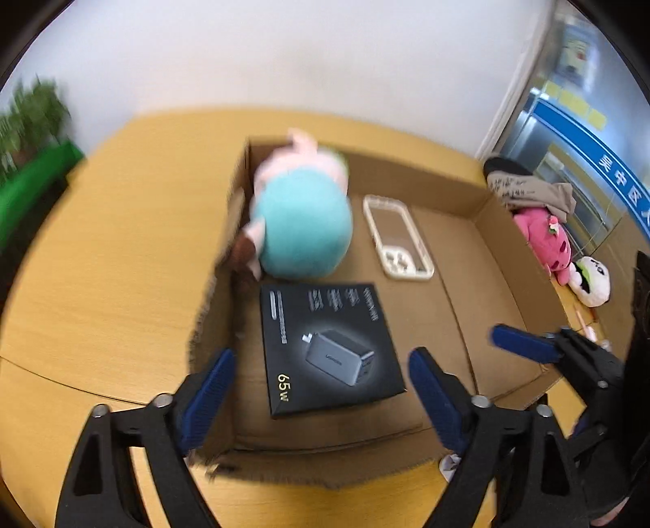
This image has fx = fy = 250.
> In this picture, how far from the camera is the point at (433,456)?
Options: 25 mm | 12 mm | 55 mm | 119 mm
119 mm
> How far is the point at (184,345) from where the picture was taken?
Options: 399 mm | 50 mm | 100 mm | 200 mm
200 mm
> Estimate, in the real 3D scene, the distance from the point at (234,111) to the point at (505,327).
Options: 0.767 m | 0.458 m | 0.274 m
0.767 m
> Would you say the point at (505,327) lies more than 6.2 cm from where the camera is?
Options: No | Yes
Yes
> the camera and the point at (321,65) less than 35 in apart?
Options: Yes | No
Yes
